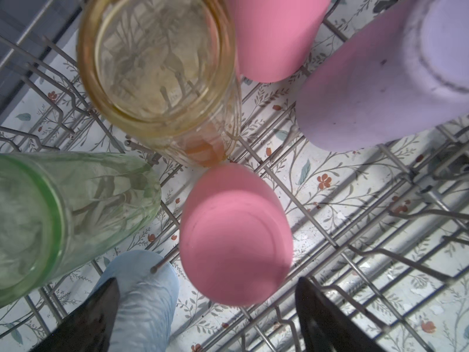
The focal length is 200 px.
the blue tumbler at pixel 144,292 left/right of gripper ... Left.
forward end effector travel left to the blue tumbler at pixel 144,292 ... 4 centimeters.
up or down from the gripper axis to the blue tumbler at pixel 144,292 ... Down.
